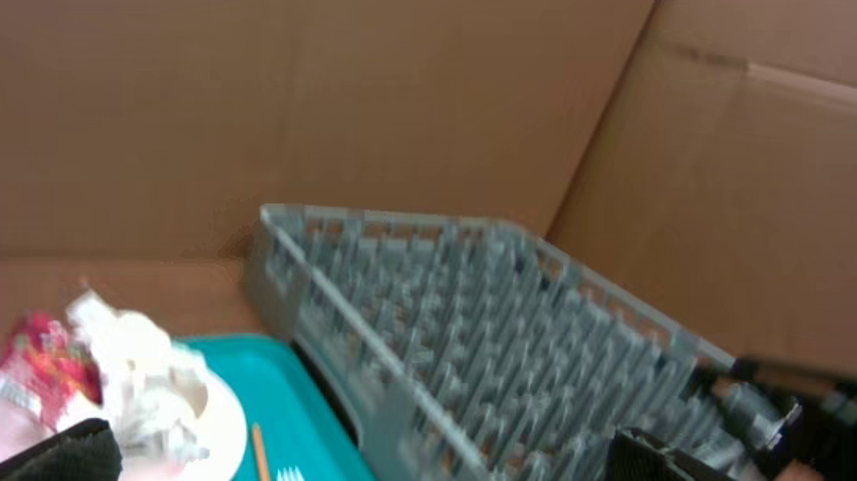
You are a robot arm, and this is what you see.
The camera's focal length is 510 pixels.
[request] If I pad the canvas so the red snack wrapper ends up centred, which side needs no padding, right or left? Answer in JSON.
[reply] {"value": "right"}
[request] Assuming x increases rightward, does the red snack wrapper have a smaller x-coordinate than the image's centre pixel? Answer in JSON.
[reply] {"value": "yes"}
